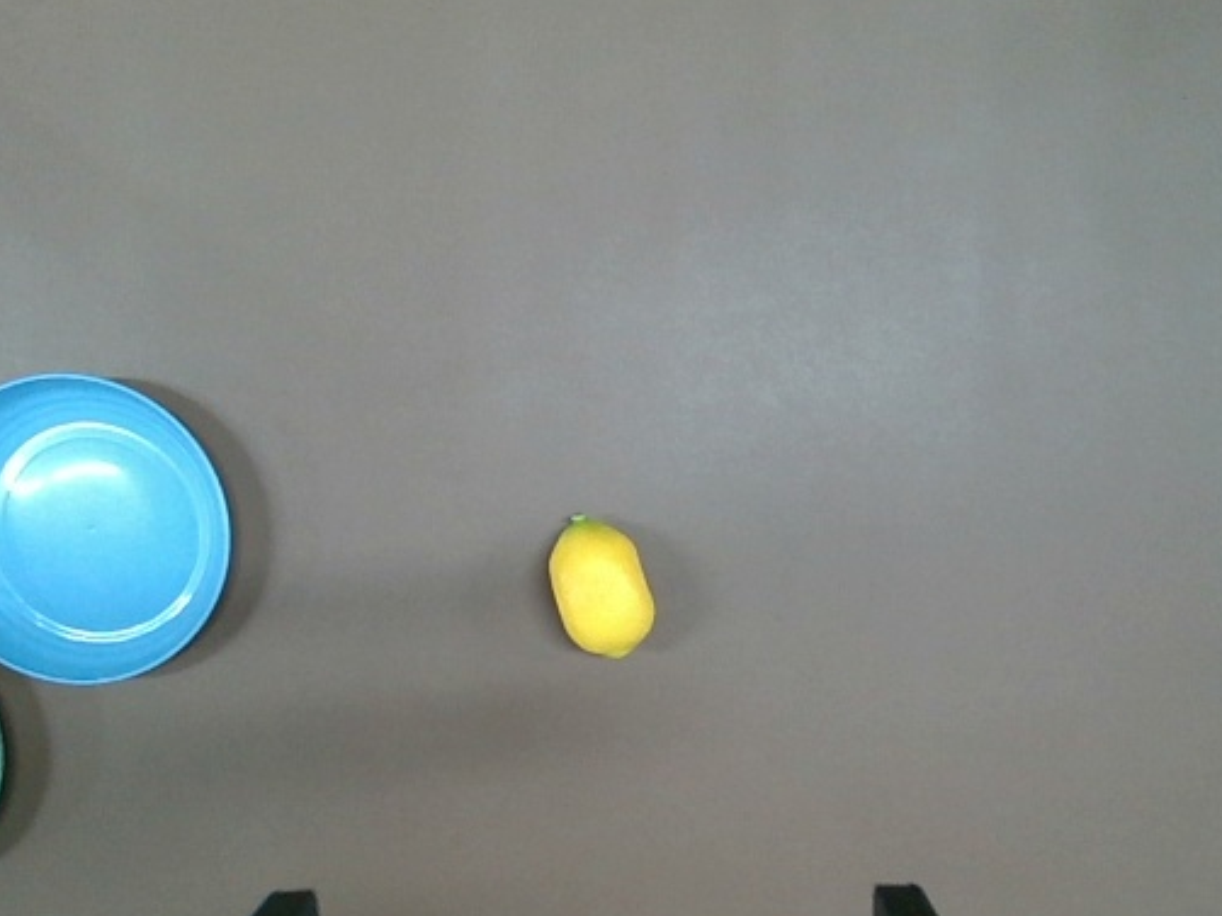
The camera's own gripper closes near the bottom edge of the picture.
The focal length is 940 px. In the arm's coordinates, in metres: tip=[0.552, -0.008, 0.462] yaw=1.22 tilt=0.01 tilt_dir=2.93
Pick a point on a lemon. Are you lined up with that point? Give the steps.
Lemon: at (601, 586)
Spot straight below the gripper: (637, 580)
Gap right in the picture ≈ -0.023 m
Gap up in the picture ≈ -0.002 m
Picture right, in the arm's axes = (cos(yaw), sin(yaw)) = (cos(1.22), sin(1.22)) = (0.344, 0.939)
Picture up, in the arm's axes = (-sin(yaw), cos(yaw)) = (-0.939, 0.344)
Move = gap right × picture right + gap up × picture up = -0.023 × (0.344, 0.939) + (-0.002) × (-0.939, 0.344) = (-0.006, -0.022) m
Target = tip + move = (0.552, -0.008) + (-0.006, -0.022) = (0.546, -0.030) m
Distance to move = √((-0.006)² + (-0.022)²) = 0.023 m
Lined up (within 0.02 m)? 0.023 ≥ 0.02, so no
